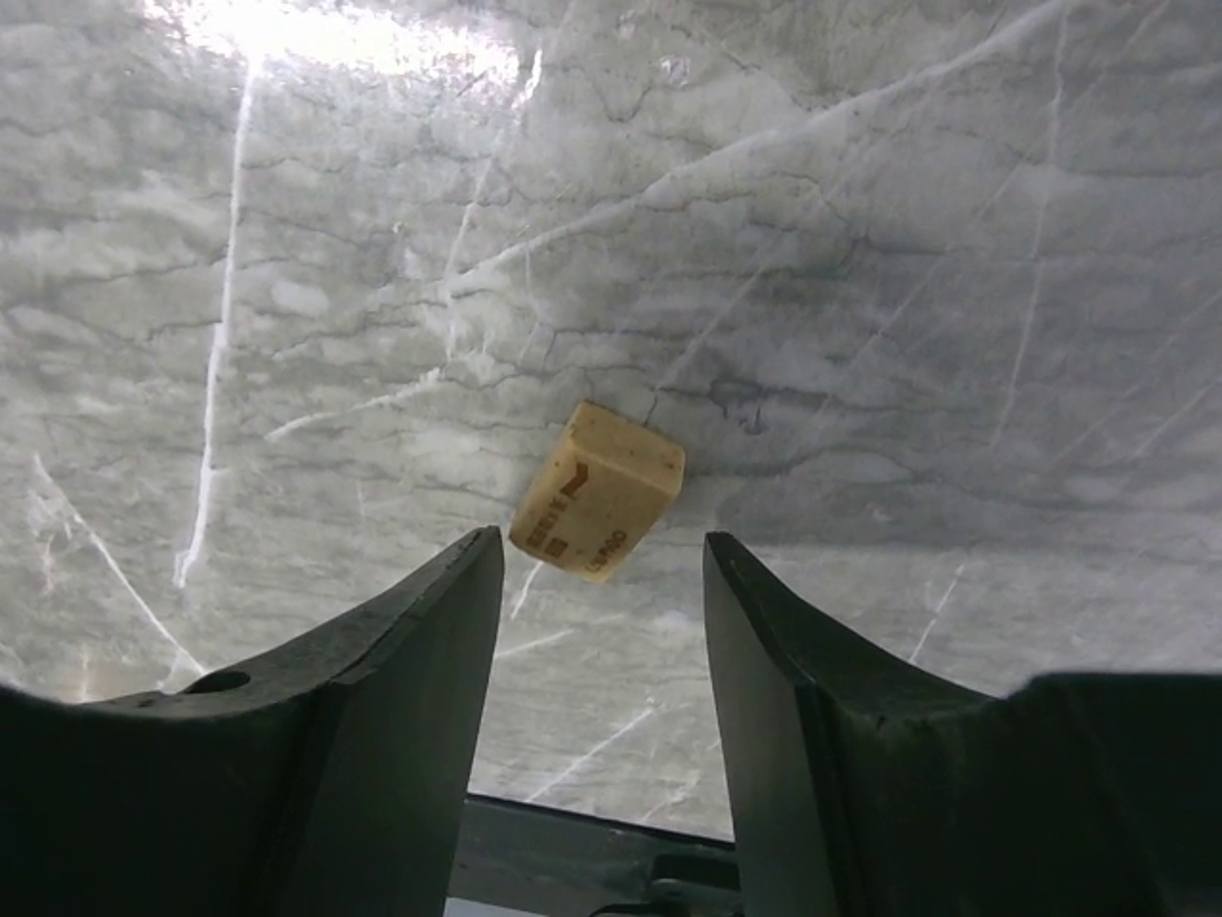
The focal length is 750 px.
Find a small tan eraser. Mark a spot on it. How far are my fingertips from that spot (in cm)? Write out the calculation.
Where the fingertips would meet: pixel (598, 547), depth ~ 14.9 cm
Small tan eraser: pixel (608, 482), depth ~ 13.1 cm
Forward = object depth - fingertip depth = 13.1 - 14.9 = -1.8 cm
Right of the fingertips ~ 0.2 cm
Down from the fingertips ~ -1.4 cm
Distance = sqrt(forward**2 + right**2 + down**2) = sqrt((-1.8)**2 + 0.2**2 + (-1.4)**2) = 2.3 cm
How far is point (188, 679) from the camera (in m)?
0.242
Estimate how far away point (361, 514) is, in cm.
16.8
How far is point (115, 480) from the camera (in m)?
0.174
